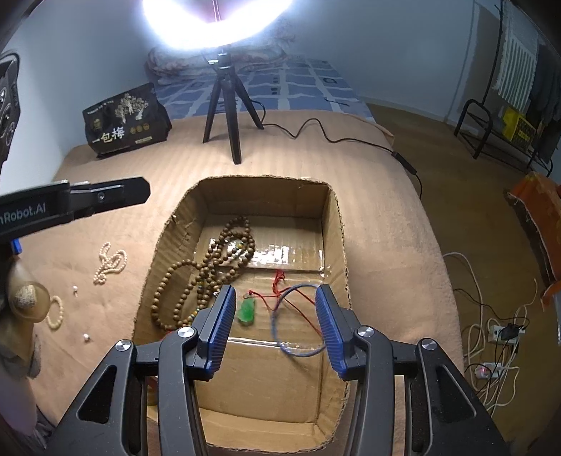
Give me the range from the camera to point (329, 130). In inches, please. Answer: 17.5 inches
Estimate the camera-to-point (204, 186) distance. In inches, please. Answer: 10.0 inches
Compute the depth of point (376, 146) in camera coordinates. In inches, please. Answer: 16.4 inches
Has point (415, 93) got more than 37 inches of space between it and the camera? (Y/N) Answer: Y
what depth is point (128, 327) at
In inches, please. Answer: 7.8 inches
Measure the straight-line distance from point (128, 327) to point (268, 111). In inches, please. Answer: 21.4 inches
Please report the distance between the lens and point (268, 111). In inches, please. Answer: 20.1 inches
